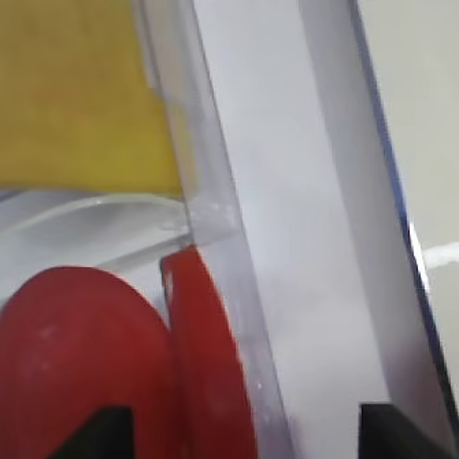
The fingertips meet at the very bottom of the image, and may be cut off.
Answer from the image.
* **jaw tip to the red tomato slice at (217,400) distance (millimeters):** 19
